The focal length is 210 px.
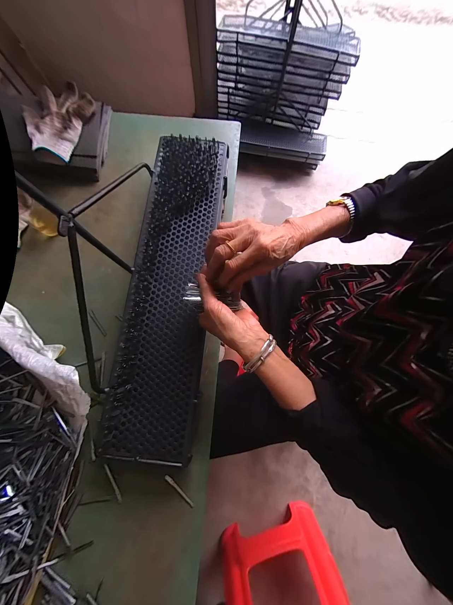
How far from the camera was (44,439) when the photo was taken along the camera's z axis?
1.211ft

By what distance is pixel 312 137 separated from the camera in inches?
44.79

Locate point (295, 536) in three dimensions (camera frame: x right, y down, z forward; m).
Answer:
(0.250, 0.846, 0.741)

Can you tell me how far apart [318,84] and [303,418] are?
1.402 m

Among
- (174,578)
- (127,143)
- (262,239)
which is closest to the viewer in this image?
(262,239)

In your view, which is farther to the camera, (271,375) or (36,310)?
(36,310)

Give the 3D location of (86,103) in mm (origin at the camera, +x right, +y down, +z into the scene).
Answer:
(-315, -445, 460)

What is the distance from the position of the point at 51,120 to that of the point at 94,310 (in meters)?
0.436

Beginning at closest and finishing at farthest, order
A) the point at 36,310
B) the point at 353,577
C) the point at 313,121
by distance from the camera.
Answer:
the point at 36,310, the point at 353,577, the point at 313,121

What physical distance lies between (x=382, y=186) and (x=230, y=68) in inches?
46.02

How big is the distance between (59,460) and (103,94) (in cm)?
185.5

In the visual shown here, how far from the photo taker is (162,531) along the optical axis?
0.352m

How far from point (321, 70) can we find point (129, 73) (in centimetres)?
102.0

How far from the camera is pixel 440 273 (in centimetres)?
18.3

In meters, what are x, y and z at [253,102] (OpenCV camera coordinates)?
(0.149, -1.084, 1.113)

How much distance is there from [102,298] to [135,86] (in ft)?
4.887

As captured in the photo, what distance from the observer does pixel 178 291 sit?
369mm

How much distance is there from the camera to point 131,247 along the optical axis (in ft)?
1.510

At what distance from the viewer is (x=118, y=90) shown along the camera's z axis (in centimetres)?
123.6

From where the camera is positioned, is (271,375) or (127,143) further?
(127,143)

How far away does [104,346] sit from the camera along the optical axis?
41.3cm

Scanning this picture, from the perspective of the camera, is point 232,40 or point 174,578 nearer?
point 174,578

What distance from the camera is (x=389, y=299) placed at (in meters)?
0.228
